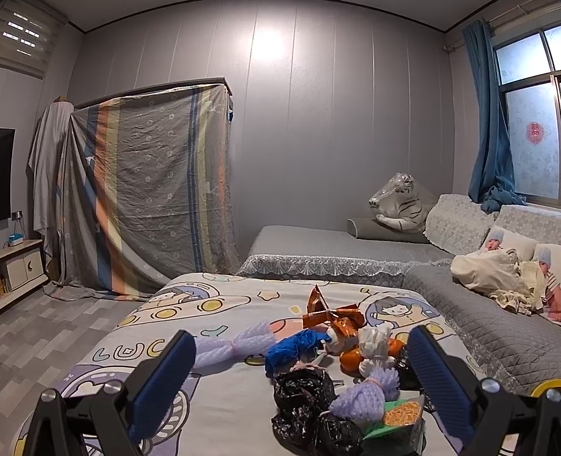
1. Of the two, the spot at pixel (487,101) and the spot at pixel (377,103), which one is farther back?
The spot at pixel (377,103)
2. Distance from the spot at pixel (487,101) to the spot at pixel (402,253)? In meters, please. A rough figure will do.
1.5 meters
3. Please compare the spot at pixel (336,164) and the spot at pixel (154,129) and say which is nearer to the camera.
The spot at pixel (154,129)
4. depth from camera for the spot at pixel (273,100)
In meters, please. A rough figure will do.
2.2 meters
5. please estimate depth for the spot at pixel (402,253)
In meters, please. A rough figure will do.
1.7 meters
6. Measure the straight-line distance from the spot at pixel (336,164) to the spot at pixel (273,100). In meters, please. A rough figure will do.
0.8 meters
7. depth of the spot at pixel (116,257)
In meters, please. A rough figure will do.
1.8 meters
